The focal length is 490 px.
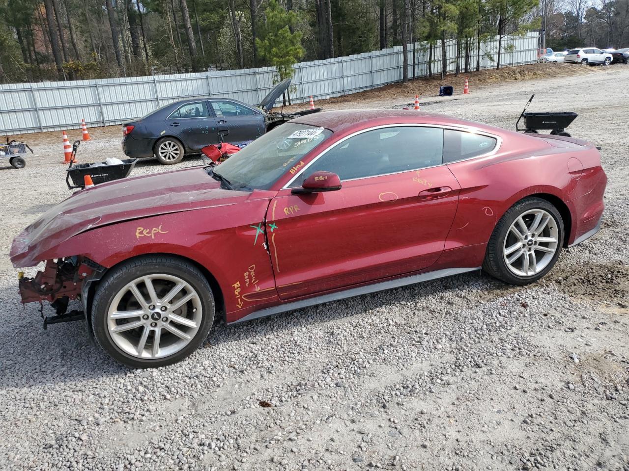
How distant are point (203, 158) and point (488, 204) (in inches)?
201

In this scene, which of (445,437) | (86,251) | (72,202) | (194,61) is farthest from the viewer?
(194,61)

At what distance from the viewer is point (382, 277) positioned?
12.5ft

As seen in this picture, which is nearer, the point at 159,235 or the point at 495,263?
the point at 159,235

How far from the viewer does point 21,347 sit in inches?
144

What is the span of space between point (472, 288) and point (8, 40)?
43.6 m

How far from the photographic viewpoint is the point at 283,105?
27.9 m

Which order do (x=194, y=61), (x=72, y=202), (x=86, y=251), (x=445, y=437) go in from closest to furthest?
(x=445, y=437) → (x=86, y=251) → (x=72, y=202) → (x=194, y=61)

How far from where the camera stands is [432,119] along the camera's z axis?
405cm

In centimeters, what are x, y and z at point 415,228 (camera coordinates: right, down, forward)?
(78, -6, 376)

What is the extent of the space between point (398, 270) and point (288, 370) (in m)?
1.19

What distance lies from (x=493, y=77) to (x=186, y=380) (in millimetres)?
32079

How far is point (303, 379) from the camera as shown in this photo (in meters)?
3.15

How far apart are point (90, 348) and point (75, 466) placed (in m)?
1.23

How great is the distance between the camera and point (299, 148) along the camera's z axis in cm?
381

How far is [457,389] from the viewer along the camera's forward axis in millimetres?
2961

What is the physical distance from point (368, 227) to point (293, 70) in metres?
25.6

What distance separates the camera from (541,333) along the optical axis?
11.6 ft

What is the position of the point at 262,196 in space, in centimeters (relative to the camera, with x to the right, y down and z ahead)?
(-37, -28, 344)

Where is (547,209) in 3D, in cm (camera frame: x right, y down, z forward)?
(199, -22, 414)

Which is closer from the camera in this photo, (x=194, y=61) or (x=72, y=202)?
(x=72, y=202)

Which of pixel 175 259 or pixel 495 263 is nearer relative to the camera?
pixel 175 259

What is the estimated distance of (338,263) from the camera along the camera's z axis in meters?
3.60
